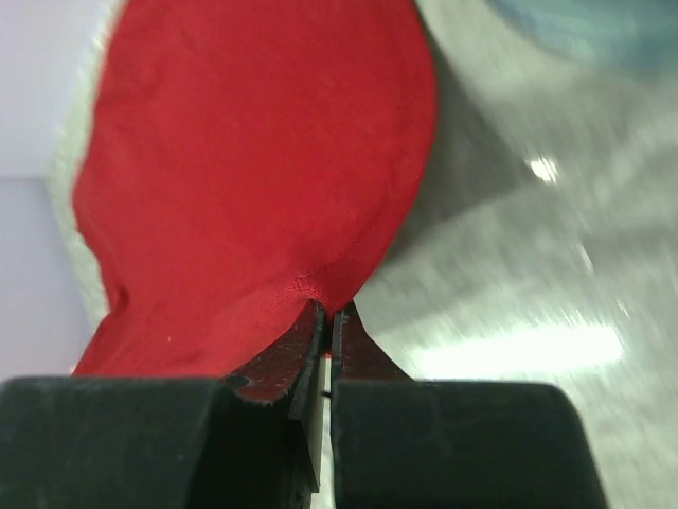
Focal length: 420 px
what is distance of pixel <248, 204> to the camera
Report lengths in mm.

314

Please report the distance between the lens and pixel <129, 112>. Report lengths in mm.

410

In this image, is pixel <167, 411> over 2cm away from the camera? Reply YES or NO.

YES.

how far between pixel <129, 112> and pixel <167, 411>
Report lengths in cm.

45.5

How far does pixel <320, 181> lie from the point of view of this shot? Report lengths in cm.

26.8

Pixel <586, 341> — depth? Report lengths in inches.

7.8

